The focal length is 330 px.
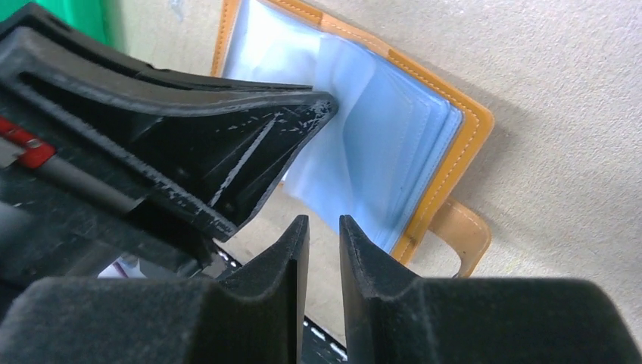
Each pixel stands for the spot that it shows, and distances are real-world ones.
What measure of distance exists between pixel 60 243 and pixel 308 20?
0.466 feet

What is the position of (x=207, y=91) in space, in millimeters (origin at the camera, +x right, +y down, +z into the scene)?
(-47, -37, 128)

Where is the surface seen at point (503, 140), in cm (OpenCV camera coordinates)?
(7.4, -2.0, 13.7)

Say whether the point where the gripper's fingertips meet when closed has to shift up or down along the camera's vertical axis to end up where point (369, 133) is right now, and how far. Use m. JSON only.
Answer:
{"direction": "up", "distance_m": 0.041}

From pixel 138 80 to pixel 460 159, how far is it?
0.124 meters

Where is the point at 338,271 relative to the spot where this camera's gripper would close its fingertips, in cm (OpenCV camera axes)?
(0.9, 4.1, 7.0)

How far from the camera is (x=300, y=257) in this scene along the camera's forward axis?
0.113 metres

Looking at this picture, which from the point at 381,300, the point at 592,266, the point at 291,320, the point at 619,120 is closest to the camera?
the point at 381,300

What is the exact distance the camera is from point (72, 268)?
0.116 meters

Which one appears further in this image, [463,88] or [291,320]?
[463,88]

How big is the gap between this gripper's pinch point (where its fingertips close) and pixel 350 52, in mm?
79

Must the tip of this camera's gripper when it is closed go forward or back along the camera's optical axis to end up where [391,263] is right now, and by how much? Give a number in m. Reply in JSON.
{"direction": "back", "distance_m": 0.061}

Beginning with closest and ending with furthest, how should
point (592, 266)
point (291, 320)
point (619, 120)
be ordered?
point (291, 320)
point (619, 120)
point (592, 266)

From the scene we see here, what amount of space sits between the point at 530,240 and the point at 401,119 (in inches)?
3.08

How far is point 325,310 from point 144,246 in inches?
6.14

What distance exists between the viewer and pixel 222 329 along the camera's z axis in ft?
0.144

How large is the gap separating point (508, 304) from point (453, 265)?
149 millimetres

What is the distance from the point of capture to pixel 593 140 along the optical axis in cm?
12.0

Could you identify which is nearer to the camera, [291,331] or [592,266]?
[291,331]

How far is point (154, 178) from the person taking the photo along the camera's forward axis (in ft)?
0.370

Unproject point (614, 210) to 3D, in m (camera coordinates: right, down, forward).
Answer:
(0.110, 0.009, 0.124)

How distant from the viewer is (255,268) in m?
0.085

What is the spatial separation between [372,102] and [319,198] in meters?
0.066

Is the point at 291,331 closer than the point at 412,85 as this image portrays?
Yes

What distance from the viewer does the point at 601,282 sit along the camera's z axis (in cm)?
13.5

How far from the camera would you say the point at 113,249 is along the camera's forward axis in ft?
0.395

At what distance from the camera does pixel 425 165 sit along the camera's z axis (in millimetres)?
141
